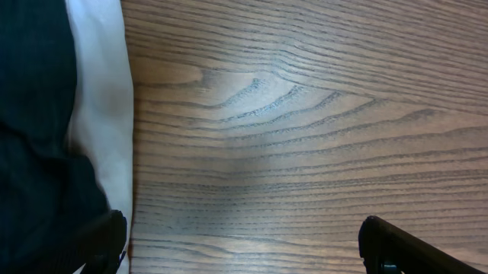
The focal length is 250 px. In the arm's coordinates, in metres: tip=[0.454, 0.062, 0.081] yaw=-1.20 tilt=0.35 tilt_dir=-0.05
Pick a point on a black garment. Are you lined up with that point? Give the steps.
Black garment: at (53, 201)
Where the gripper would land: (225, 167)
Error right in the picture ≈ -0.096 m
Error up in the picture ≈ -0.008 m
Picture right, in the arm's axes = (cos(yaw), sin(yaw)) = (cos(-1.20), sin(-1.20)) = (0.362, -0.932)
Picture up, in the arm's axes = (-sin(yaw), cos(yaw)) = (0.932, 0.362)
Move = error right * picture right + error up * picture up = -0.096 * (0.362, -0.932) + (-0.008) * (0.932, 0.362) = (-0.042, 0.087) m
Target = tip + move = (0.454, 0.062) + (-0.042, 0.087) = (0.412, 0.149) m
Distance to move = sqrt((-0.042)^2 + 0.087^2) = 0.097 m
Lined up (within 0.02 m)? 0.097 >= 0.02, so no
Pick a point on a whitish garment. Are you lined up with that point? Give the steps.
Whitish garment: at (102, 118)
Where the gripper would land: (225, 167)
Error right in the picture ≈ -0.073 m
Error up in the picture ≈ 0.037 m
Picture right, in the arm's axes = (cos(yaw), sin(yaw)) = (cos(-1.20), sin(-1.20)) = (0.362, -0.932)
Picture up, in the arm's axes = (-sin(yaw), cos(yaw)) = (0.932, 0.362)
Move = error right * picture right + error up * picture up = -0.073 * (0.362, -0.932) + 0.037 * (0.932, 0.362) = (0.008, 0.081) m
Target = tip + move = (0.454, 0.062) + (0.008, 0.081) = (0.462, 0.143) m
Distance to move = sqrt(0.008^2 + 0.081^2) = 0.081 m
Lined up (within 0.02 m)? 0.081 >= 0.02, so no
